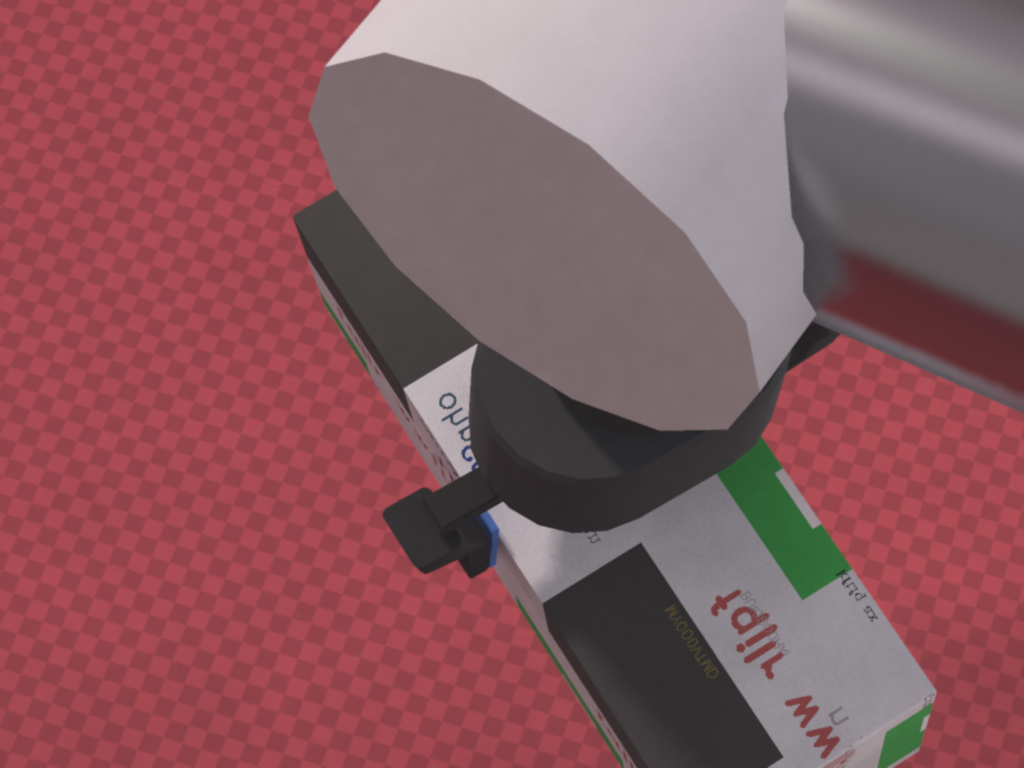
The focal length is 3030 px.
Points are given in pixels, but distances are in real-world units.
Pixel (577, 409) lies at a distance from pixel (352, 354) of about 1.17 metres.
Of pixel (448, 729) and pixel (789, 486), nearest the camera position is pixel (789, 486).
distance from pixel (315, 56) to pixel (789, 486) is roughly 1.24 metres
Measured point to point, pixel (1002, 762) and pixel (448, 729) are 0.32 metres apart.
